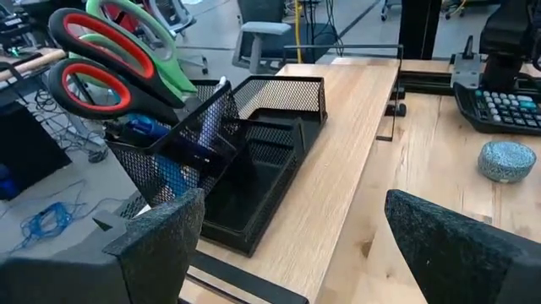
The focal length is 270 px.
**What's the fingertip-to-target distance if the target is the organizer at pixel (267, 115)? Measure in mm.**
283 mm

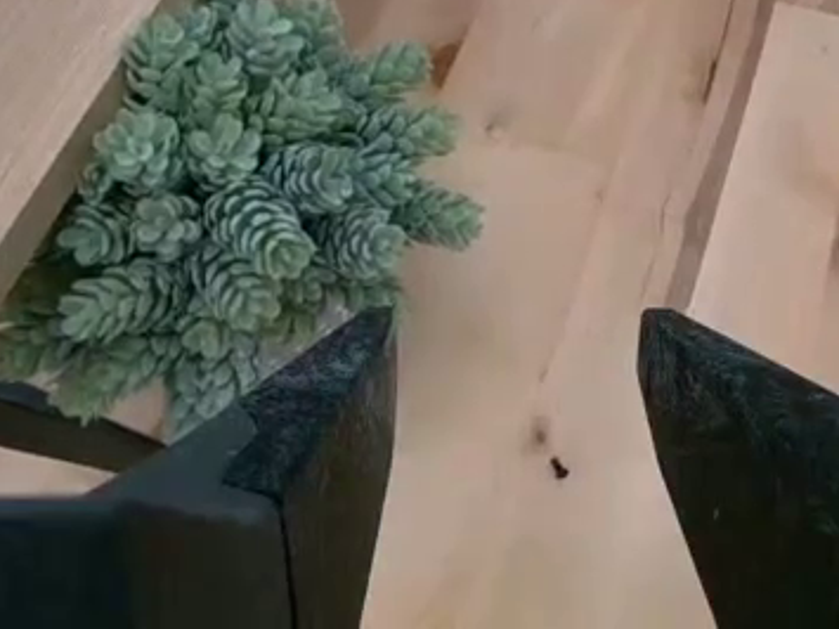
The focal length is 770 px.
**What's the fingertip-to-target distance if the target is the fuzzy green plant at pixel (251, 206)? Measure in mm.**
103 mm

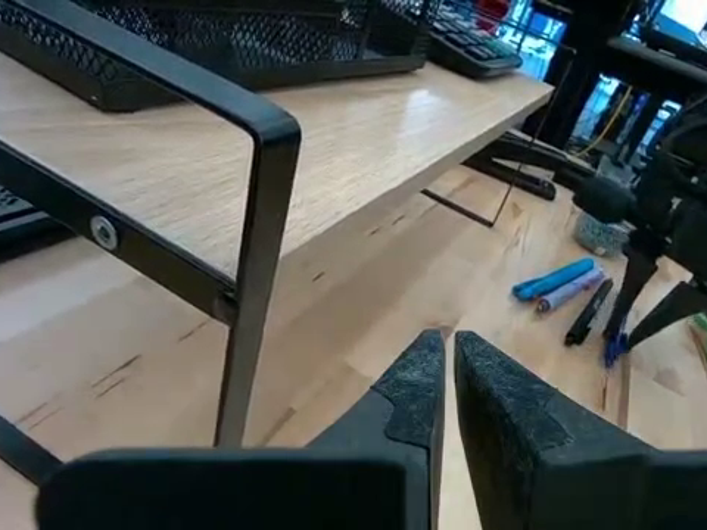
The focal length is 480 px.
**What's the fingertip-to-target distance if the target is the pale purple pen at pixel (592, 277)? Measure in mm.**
382 mm

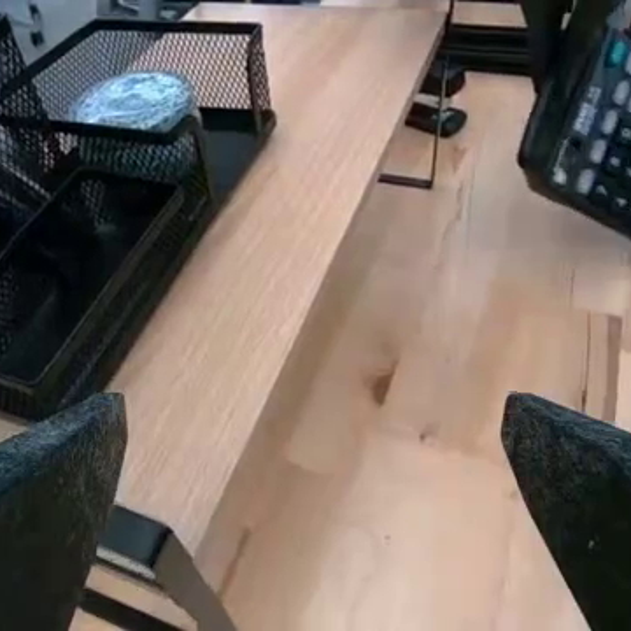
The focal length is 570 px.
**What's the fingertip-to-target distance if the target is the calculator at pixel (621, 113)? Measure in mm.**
353 mm

